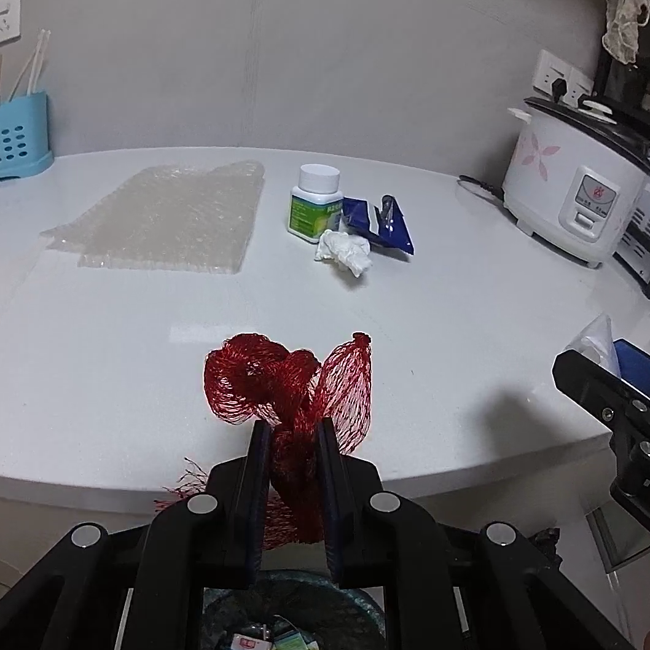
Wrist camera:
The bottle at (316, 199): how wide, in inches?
2 inches

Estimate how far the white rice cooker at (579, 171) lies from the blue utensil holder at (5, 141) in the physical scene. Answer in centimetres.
84 centimetres

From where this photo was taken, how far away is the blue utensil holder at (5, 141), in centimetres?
39 centimetres

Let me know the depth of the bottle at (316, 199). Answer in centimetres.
32 centimetres

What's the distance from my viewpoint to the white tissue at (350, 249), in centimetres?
30 centimetres

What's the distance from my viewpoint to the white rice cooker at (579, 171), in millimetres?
362 millimetres

